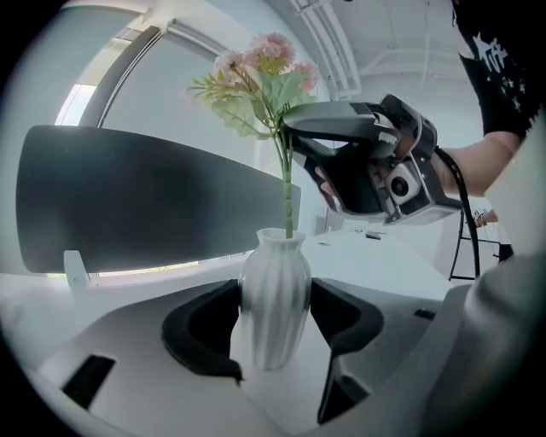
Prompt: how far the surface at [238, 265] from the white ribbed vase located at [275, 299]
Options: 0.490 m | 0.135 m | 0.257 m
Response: 0.257 m

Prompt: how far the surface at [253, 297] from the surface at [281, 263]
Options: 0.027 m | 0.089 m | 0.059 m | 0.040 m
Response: 0.027 m

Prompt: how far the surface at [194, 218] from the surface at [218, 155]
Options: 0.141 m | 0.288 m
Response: 0.141 m

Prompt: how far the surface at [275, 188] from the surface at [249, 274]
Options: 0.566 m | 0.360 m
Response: 0.360 m

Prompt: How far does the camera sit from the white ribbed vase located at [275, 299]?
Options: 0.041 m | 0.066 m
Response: 0.066 m

